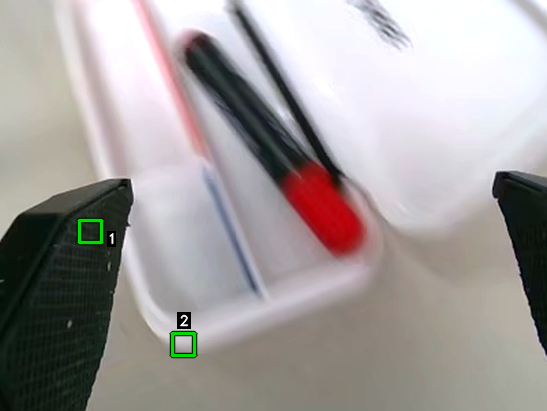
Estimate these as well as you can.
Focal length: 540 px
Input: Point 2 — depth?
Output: 17.3 cm
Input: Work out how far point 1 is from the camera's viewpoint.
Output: 8.0 cm
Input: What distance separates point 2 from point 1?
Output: 10.1 cm
